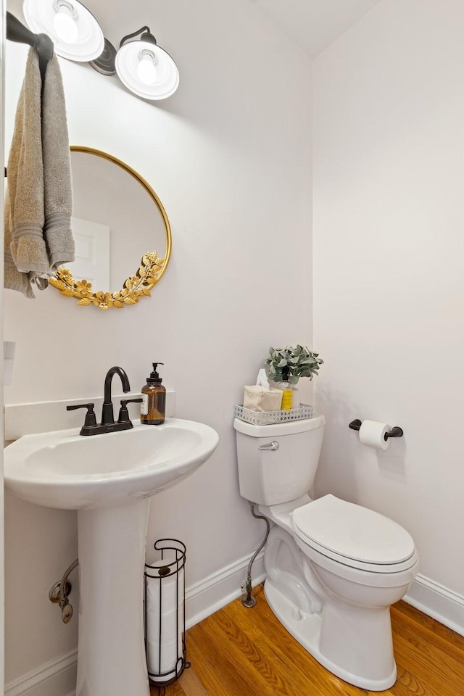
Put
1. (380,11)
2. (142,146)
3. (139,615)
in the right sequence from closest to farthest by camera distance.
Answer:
1. (139,615)
2. (142,146)
3. (380,11)

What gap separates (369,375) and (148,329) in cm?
104

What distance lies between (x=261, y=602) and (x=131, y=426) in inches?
39.7

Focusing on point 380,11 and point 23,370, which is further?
point 380,11

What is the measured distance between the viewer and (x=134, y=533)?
3.09 ft

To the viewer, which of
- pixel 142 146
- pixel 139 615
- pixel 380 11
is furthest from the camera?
pixel 380 11

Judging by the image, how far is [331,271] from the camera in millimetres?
1833

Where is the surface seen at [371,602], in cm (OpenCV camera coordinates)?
(43, 79, 109)

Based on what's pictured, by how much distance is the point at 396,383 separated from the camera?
156 centimetres

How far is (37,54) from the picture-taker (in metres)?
0.83

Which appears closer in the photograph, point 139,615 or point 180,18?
point 139,615

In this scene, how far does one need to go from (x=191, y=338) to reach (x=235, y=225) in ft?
1.80

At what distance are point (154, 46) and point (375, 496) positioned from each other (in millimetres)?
1997

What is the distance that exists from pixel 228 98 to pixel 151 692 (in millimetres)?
2227

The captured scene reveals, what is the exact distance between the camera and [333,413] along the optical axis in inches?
71.6

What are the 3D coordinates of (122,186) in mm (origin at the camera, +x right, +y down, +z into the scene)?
(-378, -555, 1210)

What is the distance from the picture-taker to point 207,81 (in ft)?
4.81

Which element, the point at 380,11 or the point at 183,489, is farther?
the point at 380,11

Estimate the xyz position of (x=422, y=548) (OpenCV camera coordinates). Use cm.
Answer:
(80, 84, 147)

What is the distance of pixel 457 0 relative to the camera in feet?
4.50

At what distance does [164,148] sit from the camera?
1.32 m

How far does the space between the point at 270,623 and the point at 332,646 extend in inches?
10.5

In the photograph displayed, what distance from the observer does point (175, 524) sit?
134 cm
